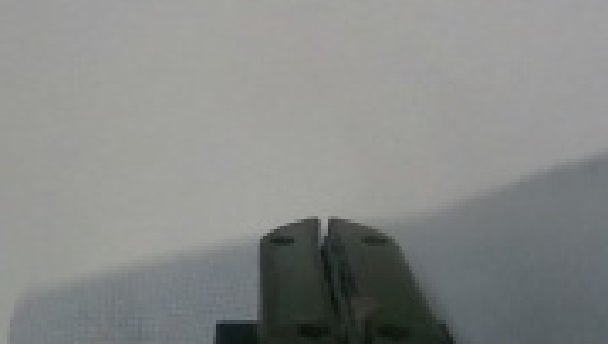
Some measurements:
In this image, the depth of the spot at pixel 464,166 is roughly 18.5 cm.
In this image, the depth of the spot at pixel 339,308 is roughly 9.4 cm.
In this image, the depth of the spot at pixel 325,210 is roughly 17.9 cm.
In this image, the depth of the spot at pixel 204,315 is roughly 14.2 cm.
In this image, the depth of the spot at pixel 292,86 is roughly 20.3 cm.
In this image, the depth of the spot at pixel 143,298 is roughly 14.9 cm.
